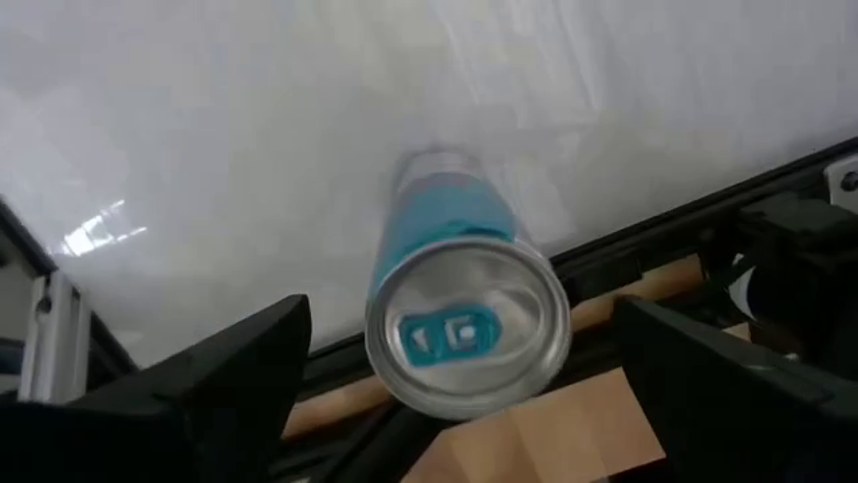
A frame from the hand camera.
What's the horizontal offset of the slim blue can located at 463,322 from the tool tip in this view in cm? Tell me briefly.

Just about 0.1 centimetres left.

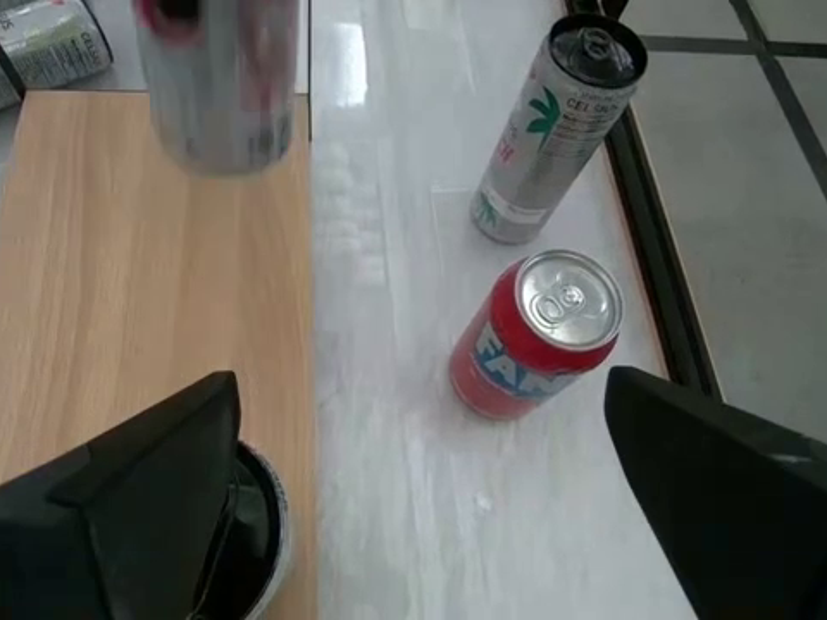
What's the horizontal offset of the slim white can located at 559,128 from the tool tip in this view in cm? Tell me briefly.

Just about 9.5 centimetres right.

